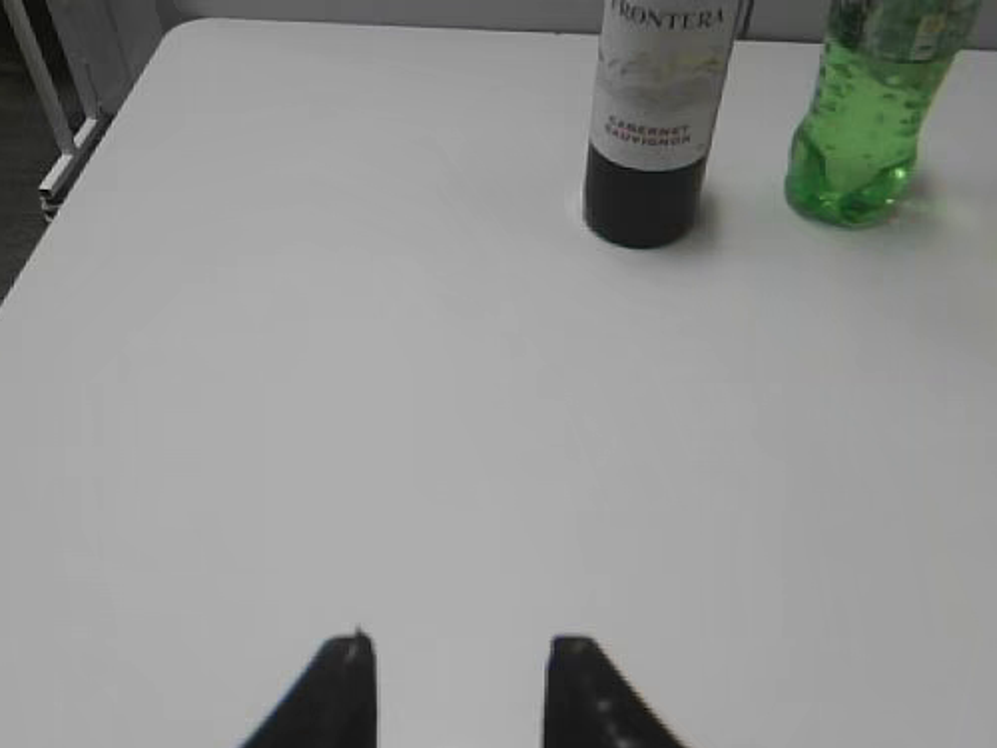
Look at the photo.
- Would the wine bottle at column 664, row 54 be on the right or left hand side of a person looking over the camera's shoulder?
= right
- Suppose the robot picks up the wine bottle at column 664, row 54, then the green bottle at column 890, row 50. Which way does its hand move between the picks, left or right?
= right
